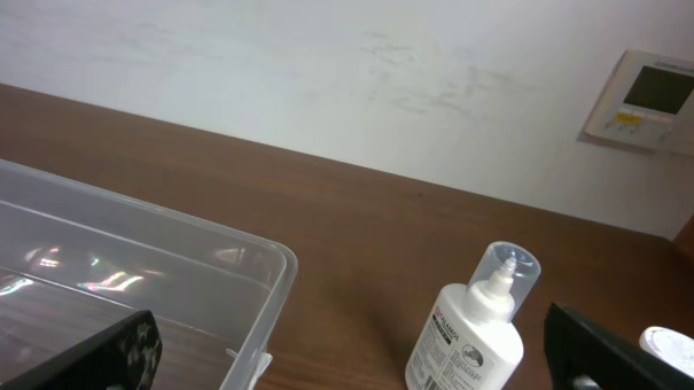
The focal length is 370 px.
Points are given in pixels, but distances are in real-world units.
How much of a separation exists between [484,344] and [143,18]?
0.629 metres

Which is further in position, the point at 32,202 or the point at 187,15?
the point at 187,15

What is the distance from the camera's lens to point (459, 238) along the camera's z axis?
19.66 inches

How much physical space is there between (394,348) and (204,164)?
363 millimetres

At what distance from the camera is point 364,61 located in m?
0.564

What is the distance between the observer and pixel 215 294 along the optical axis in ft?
0.914

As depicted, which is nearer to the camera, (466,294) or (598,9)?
(466,294)

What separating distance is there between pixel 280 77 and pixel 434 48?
0.237 m

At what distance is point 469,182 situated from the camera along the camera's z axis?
638 millimetres

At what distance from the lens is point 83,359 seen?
0.067 meters

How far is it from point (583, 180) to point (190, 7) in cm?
67.8

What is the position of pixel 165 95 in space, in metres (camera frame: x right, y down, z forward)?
(-0.301, -0.165, 0.607)

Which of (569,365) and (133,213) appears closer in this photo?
(569,365)

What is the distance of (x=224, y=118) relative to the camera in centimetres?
61.7

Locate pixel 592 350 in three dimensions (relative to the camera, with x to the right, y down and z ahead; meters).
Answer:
(0.047, 0.030, 0.071)

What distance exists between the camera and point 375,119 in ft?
1.973

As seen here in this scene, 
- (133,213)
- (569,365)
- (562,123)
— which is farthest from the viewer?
(562,123)

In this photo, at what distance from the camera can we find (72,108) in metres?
0.594

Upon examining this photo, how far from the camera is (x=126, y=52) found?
579mm

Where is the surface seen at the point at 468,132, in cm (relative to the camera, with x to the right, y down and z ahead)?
(19.4, -10.0, 60.0)

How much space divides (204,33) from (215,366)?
49.0cm

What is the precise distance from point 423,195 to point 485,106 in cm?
16.8

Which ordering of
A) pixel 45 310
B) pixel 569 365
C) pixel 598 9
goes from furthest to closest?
pixel 598 9 → pixel 45 310 → pixel 569 365
